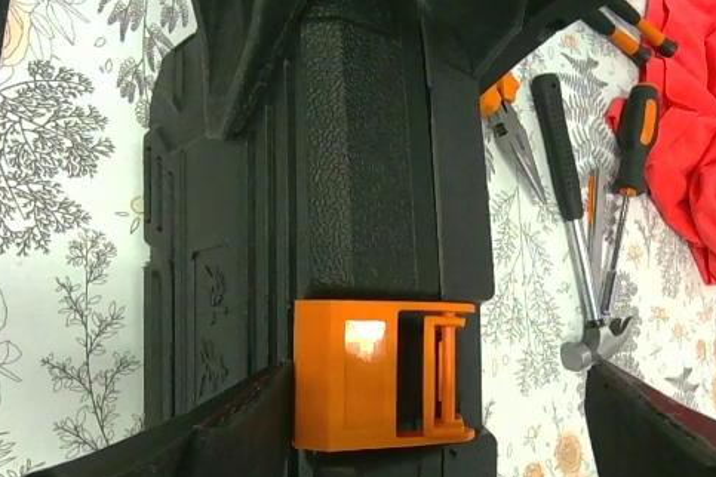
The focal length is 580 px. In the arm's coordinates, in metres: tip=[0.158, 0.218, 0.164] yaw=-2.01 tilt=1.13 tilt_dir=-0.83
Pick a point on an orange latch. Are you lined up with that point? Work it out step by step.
Orange latch: pixel (375, 362)
Spot straight below the gripper: (424, 373)
Gap right in the image ≈ -0.016 m
Gap up in the image ≈ 0.003 m
Image right, in the arm's axes = (cos(yaw), sin(yaw)) = (cos(-2.01), sin(-2.01)) = (-0.425, -0.905)
Image up, in the arm's axes = (-sin(yaw), cos(yaw)) = (0.905, -0.425)
Move = gap right × image right + gap up × image up = -0.016 × (-0.425, -0.905) + 0.003 × (0.905, -0.425) = (0.010, 0.013) m
New position = tip + move = (0.158, 0.218) + (0.010, 0.013) = (0.168, 0.231) m
Distance to move = √(0.010² + 0.013²) = 0.016 m
Lined up (within 0.02 m)? 0.016 < 0.02, so yes
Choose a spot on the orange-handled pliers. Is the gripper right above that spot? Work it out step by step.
Orange-handled pliers: pixel (512, 147)
Spot straight below the gripper: (424, 373)
Gap right in the image ≈ 0.174 m
Gap up in the image ≈ 0.148 m
Image right, in the arm's axes = (cos(yaw), sin(yaw)) = (cos(-2.01), sin(-2.01)) = (-0.425, -0.905)
Image up, in the arm's axes = (-sin(yaw), cos(yaw)) = (0.905, -0.425)
Move = gap right × image right + gap up × image up = 0.174 × (-0.425, -0.905) + 0.148 × (0.905, -0.425) = (0.060, -0.220) m
New position = tip + move = (0.158, 0.218) + (0.060, -0.220) = (0.218, -0.002) m
Distance to move = √(0.060² + (-0.220)²) = 0.228 m
Lined up (within 0.02 m)? 0.228 ≥ 0.02, so no
